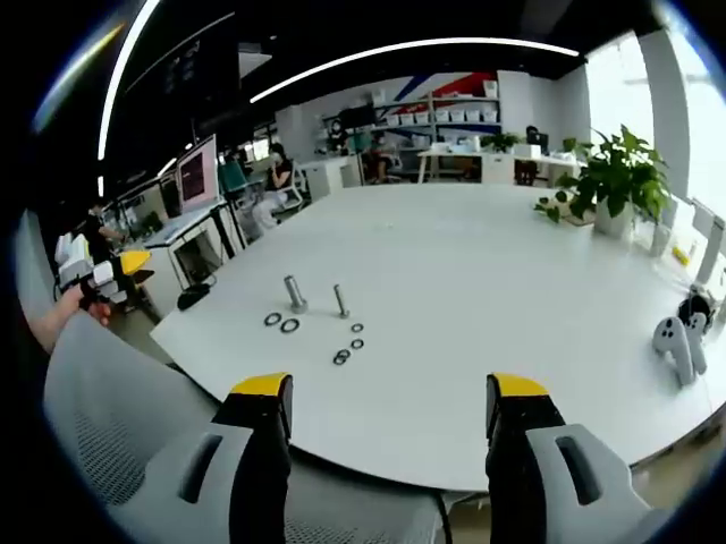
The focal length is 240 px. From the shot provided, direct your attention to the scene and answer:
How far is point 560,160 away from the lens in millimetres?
2086

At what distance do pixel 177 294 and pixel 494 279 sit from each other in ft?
7.674

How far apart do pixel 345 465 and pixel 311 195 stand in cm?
393.3

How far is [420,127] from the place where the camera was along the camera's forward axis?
464.2cm

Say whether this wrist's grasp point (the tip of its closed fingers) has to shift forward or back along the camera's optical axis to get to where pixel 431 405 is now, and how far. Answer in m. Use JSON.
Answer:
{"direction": "forward", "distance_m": 0.109}

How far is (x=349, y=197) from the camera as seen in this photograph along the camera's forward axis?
1101 millimetres

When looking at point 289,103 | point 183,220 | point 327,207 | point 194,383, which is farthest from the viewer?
point 289,103

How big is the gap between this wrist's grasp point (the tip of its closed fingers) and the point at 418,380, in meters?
0.166

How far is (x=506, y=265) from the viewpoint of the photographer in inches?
17.51

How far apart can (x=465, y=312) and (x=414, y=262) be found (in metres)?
0.183

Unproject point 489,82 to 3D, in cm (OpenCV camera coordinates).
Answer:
(242.5, -411.2, 356.1)

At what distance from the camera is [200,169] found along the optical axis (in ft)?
2.136

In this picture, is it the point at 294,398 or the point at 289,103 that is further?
the point at 289,103

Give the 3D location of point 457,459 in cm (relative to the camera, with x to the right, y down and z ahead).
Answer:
(7.9, 18.8, 17.3)

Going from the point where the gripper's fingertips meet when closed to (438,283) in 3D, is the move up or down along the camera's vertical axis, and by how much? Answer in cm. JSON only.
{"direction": "up", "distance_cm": 3.1}

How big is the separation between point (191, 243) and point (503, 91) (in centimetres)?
614.5

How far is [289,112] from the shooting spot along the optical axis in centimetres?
475.2

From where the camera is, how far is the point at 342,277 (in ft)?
1.628

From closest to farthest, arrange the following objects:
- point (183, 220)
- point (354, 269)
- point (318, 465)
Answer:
point (318, 465)
point (354, 269)
point (183, 220)

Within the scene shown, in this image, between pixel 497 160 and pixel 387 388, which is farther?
pixel 497 160

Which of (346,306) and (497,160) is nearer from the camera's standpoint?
(346,306)

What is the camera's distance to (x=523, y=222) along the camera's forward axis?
0.620 meters

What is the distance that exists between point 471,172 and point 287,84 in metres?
4.731

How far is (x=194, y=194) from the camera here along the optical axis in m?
0.698

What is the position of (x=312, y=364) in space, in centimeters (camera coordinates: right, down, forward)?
(-9.2, 13.2, 31.1)

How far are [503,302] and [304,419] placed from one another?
1.128ft

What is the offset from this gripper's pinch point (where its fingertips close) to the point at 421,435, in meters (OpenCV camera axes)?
(0.034, 0.119, 0.078)
